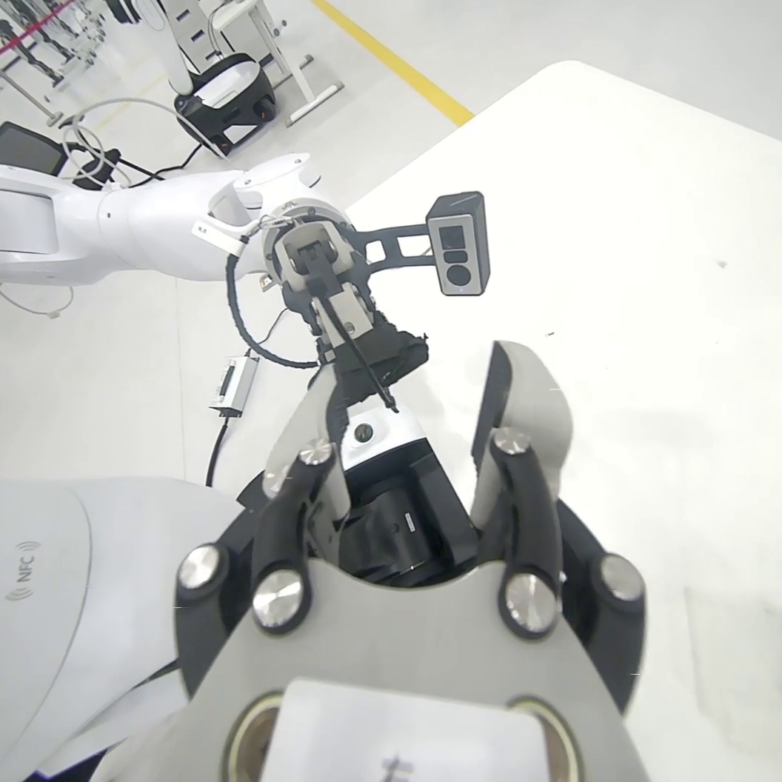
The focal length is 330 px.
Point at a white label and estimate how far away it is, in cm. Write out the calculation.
Position in the image: (335, 732)
Opposite edges: (275, 730), (542, 730)
Size in the image = 542 - 275 = 267 px
Actual size ≈ 3.7 cm
Depth = focal length · actual size / size in the image = 330 · 3.7 / 267 = 4.6 cm
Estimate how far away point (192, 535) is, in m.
0.37
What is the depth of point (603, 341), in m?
0.41
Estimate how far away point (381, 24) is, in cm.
246.9
